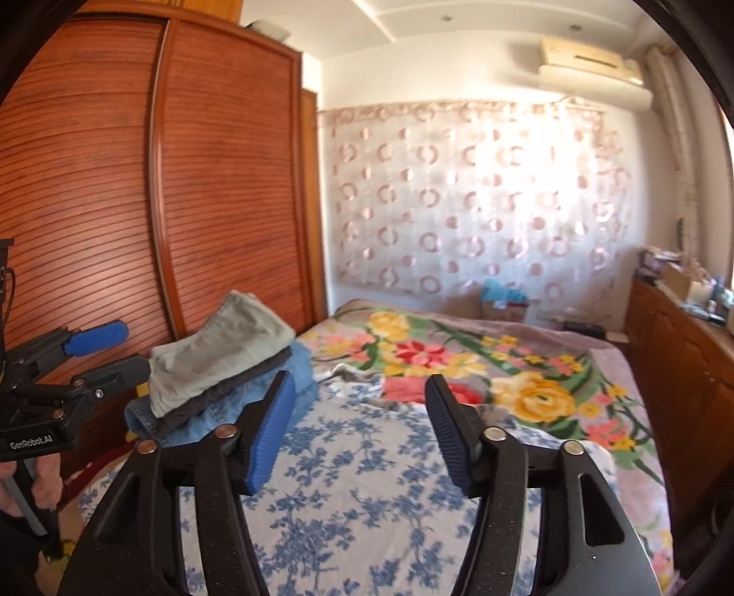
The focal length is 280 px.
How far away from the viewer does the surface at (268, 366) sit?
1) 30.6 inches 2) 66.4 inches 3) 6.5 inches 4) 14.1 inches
4)

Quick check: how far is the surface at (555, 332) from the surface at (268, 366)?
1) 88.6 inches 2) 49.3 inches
2)

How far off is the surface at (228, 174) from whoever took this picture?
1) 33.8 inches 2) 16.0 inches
1)

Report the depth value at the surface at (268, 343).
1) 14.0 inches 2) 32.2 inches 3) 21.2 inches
1)

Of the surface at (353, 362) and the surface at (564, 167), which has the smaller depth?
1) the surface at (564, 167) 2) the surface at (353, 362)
2)

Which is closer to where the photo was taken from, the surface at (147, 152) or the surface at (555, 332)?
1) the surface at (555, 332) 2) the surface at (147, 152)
2)

